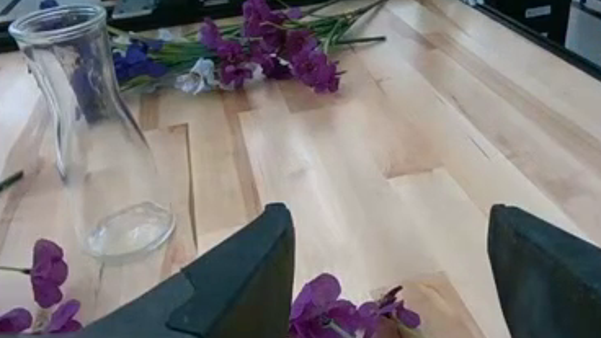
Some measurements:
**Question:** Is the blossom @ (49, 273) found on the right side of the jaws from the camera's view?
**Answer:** nope

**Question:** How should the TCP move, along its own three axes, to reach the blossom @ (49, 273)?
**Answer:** left 17.3 cm, down 11.5 cm and forward 14.7 cm

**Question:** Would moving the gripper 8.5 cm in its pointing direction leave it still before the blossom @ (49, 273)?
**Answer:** yep

